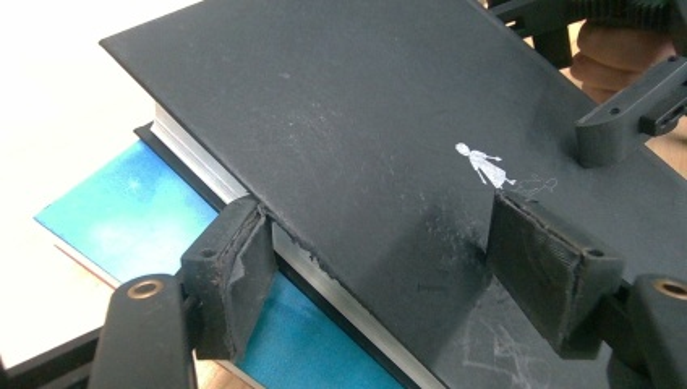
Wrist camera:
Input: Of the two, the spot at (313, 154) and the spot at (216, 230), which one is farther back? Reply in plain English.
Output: It's the spot at (313, 154).
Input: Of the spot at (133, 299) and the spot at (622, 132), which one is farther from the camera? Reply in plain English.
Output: The spot at (622, 132) sits farther back.
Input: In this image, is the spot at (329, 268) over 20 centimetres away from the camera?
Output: No
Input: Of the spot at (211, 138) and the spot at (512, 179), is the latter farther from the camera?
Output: Yes
